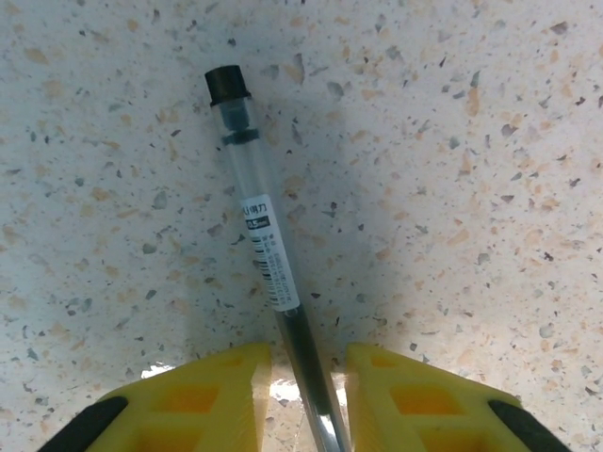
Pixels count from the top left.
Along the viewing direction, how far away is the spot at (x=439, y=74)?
8.1 centimetres.
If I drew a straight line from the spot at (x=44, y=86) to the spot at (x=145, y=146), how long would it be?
2.4 centimetres.
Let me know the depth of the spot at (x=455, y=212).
8.8 centimetres.
